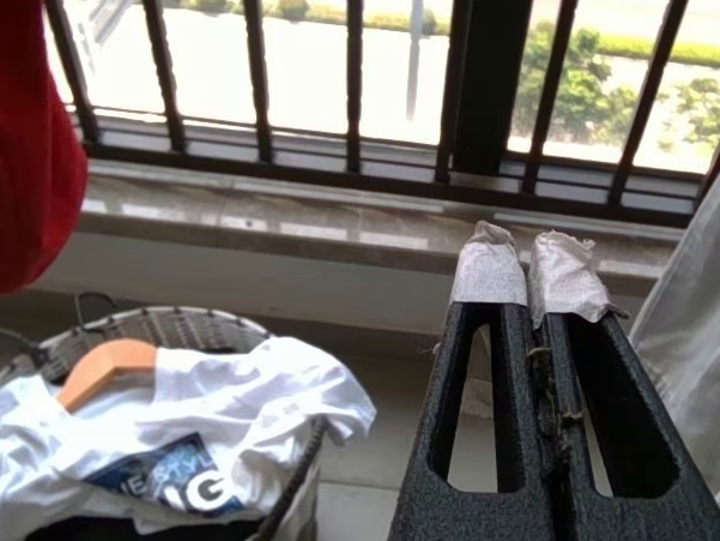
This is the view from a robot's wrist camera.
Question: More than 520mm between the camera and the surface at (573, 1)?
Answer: Yes.

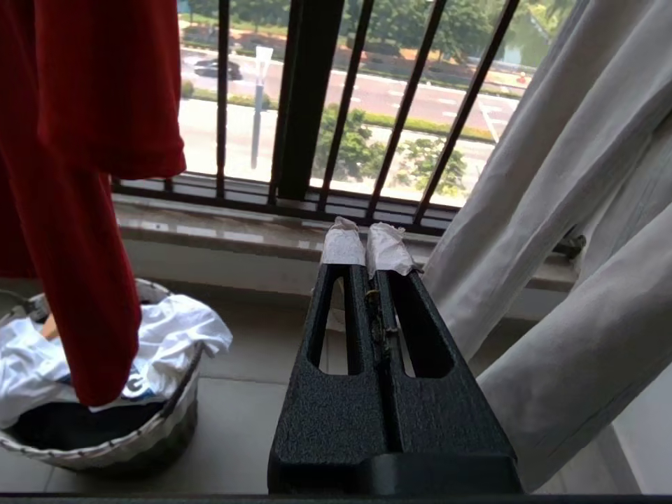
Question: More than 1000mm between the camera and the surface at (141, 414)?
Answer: No.

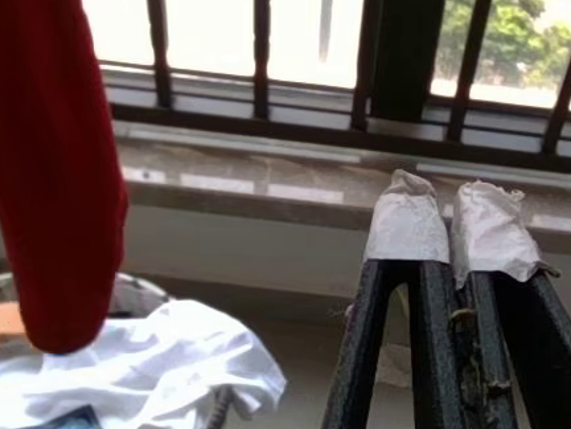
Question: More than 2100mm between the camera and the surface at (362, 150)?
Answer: No.

